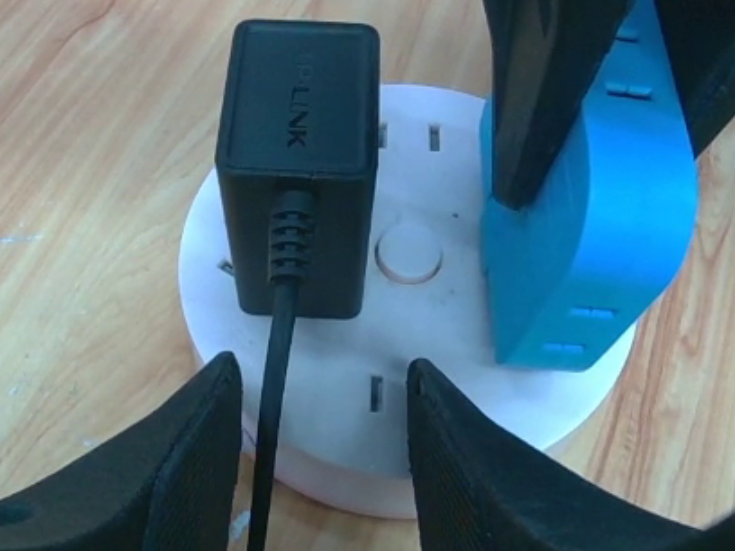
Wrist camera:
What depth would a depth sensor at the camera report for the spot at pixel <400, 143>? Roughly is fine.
18 cm.

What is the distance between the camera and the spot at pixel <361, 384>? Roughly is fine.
The depth is 16 cm.

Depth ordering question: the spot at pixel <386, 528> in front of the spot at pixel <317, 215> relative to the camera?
No

